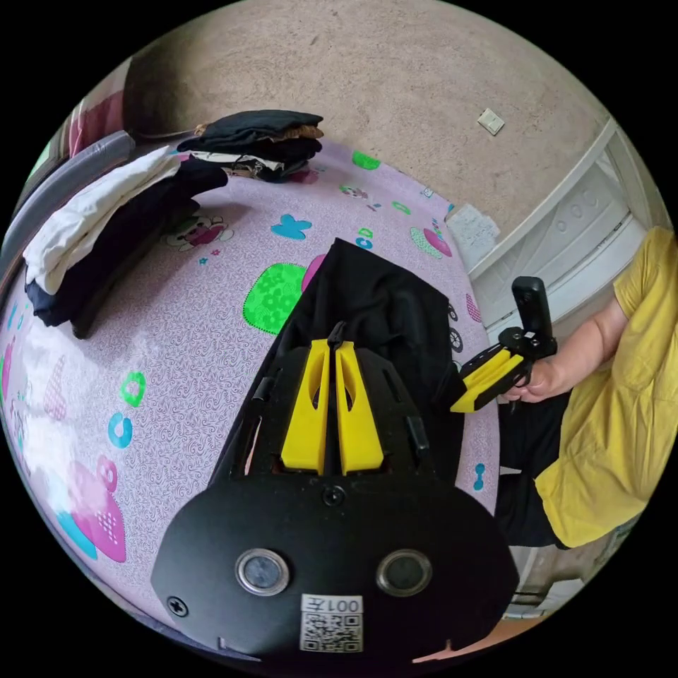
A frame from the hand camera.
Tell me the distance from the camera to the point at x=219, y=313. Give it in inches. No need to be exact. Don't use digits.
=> eight inches
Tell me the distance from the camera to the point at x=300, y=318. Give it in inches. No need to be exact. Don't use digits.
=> nine inches
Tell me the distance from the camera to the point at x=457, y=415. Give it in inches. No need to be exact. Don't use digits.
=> ten inches
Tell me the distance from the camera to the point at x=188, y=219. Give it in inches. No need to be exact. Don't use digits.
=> ten inches
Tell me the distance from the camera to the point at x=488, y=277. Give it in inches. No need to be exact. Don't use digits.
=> fifty-two inches
